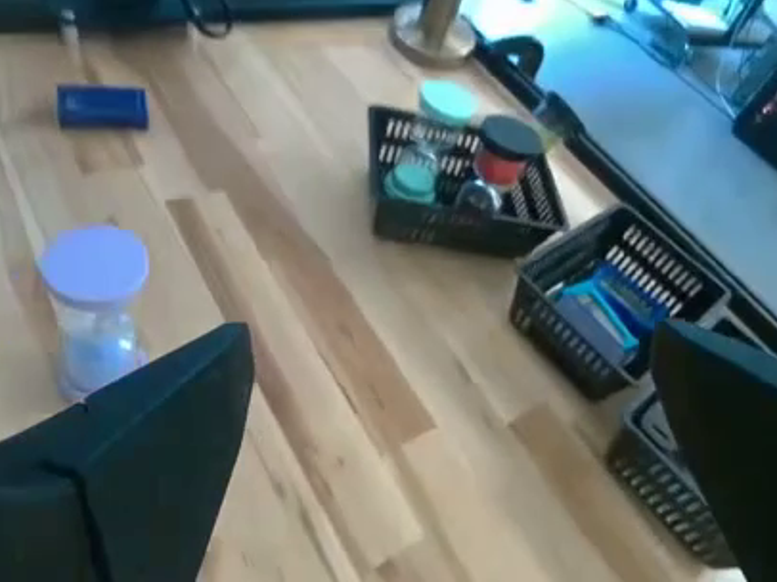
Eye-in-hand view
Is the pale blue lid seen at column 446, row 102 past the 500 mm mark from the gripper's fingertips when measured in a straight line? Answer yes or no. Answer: No
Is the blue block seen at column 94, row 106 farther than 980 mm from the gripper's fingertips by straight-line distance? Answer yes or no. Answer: No
